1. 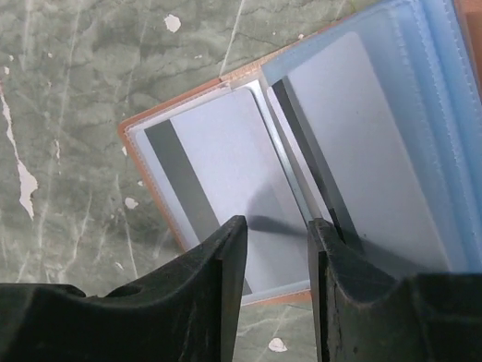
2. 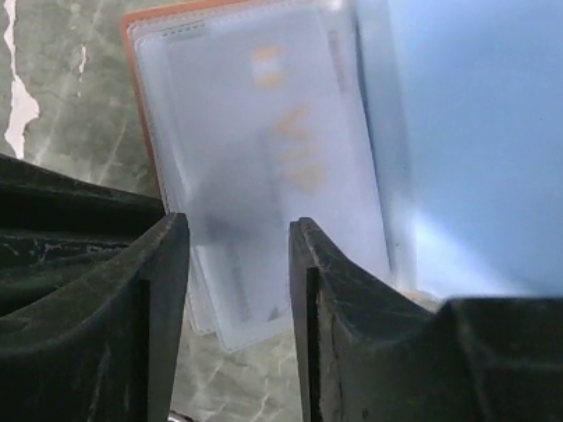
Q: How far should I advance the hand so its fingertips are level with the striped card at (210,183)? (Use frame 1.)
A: 1.8cm.
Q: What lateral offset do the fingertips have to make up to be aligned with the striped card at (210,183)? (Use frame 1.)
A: Left by 3.2cm.
